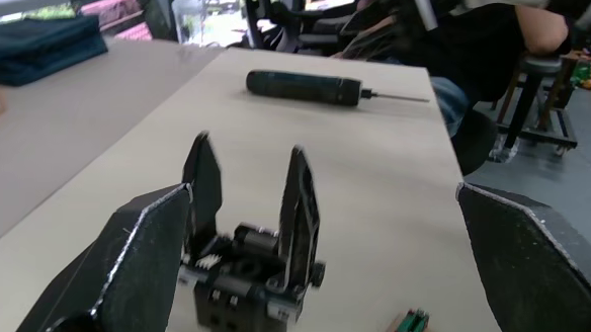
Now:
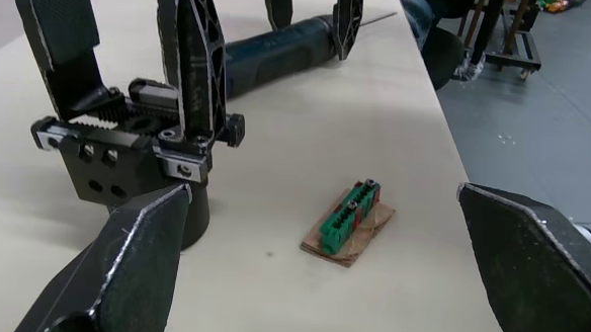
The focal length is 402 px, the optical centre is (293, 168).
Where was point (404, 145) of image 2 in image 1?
[447, 269]
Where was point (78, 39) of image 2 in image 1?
[210, 210]
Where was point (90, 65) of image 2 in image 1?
[212, 223]
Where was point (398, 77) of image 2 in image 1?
[440, 196]
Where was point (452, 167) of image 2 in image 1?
hidden
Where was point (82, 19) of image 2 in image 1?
[215, 195]
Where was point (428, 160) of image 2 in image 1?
[469, 286]
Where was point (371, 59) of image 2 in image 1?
[416, 175]
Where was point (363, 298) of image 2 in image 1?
out of view
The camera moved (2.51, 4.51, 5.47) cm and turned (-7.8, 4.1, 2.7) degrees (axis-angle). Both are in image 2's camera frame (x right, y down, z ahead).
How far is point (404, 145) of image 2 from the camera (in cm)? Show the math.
Same point in image 1: (447, 269)
Lens distortion: small
Without the rotation = (447, 269) rotated by (7.8, -4.1, -2.7) degrees = (415, 204)
Shift in y = 204 − 145 = 59 px
Pixels from centre = 204 − 168 = 36 px
Depth = (focal length × move down − pixels from centre × move ahead) / shift = (402 × 4.51 − 36 × 5.47) / 59 = (1813.02 − 196.92) / 59 = 1616.1 / 59 = 27.4 cm
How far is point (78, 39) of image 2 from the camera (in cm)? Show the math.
Same point in image 1: (210, 210)
Lens distortion: small
Without the rotation = (210, 210) rotated by (7.8, -4.1, -2.7) degrees = (181, 160)
Shift in y = 160 − 39 = 121 px
Pixels from centre = 160 − 168 = -8 px
Depth = (focal length × move down − pixels from centre × move ahead) / shift = (402 × 4.51 − (-8) × 5.47) / 121 = (1813.02 − (-43.76)) / 121 = 1856.78 / 121 = 15.3 cm
